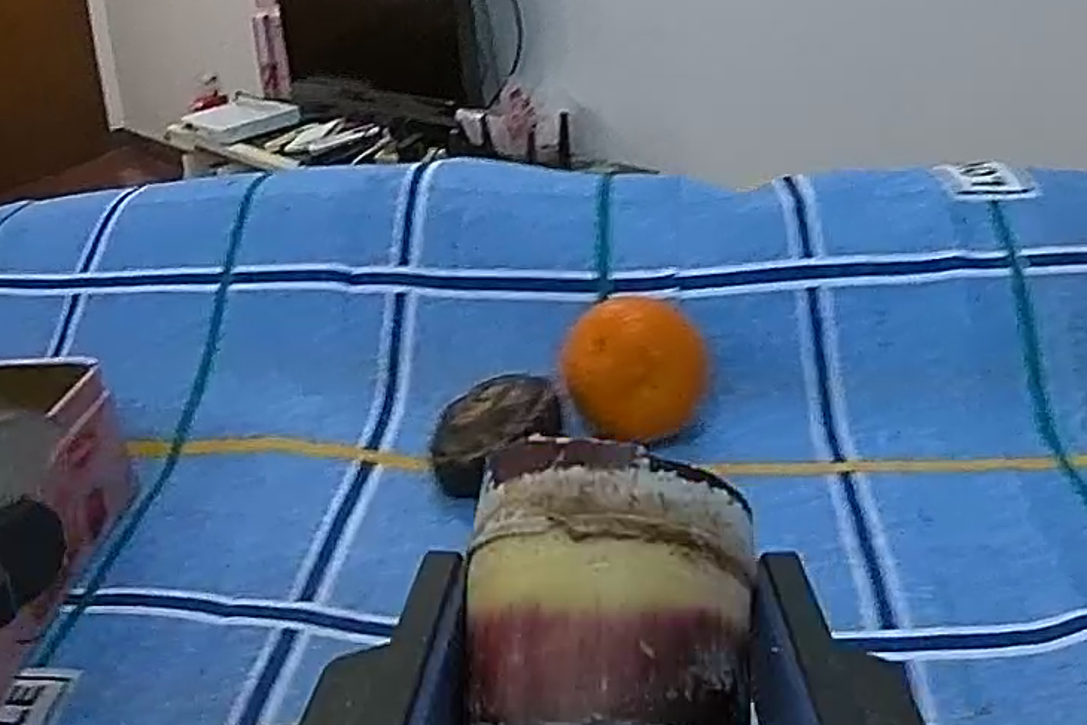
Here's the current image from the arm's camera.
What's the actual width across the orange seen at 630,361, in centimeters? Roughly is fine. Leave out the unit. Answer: 5
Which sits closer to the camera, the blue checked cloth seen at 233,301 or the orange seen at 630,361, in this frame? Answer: orange
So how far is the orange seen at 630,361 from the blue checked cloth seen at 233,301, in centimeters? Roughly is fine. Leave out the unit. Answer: 17
